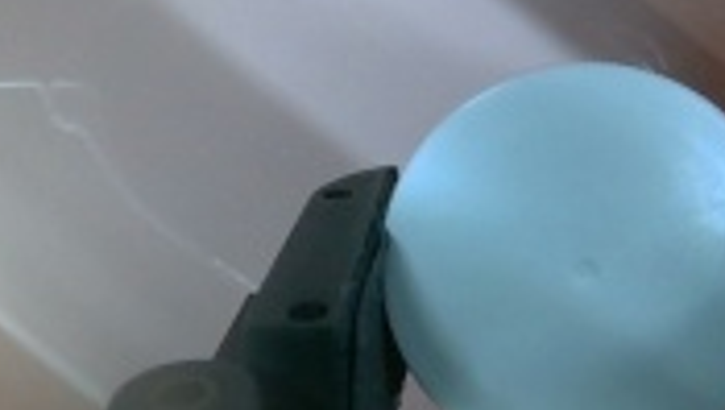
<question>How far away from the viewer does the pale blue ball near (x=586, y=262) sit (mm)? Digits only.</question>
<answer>84</answer>
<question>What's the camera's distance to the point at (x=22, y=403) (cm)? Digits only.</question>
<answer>21.9</answer>
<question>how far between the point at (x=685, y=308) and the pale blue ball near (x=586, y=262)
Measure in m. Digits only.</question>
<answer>0.010</answer>
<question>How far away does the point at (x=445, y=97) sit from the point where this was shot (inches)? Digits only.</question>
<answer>7.2</answer>
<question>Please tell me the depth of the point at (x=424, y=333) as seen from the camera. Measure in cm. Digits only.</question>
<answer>8.9</answer>
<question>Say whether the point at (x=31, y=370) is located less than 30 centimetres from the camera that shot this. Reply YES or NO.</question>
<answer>YES</answer>
